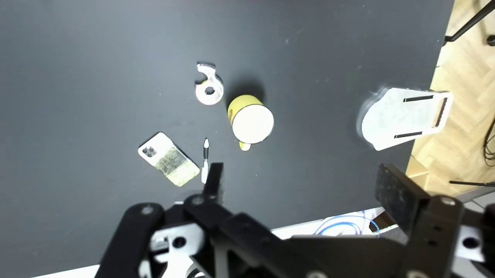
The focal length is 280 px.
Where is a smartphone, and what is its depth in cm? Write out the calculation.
Position in the image: (169, 159)
Edge pixels: (159, 170), (180, 149)
Span in the image = √((180 − 159)² + (170 − 149)²) = 30 px
Real span ≈ 7.6 cm
Distance = focal length × real span / span in the image = 280 × 7.6 / 30 = 70.9 cm
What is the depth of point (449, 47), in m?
1.687
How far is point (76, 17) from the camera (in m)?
0.520
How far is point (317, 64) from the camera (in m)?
0.681
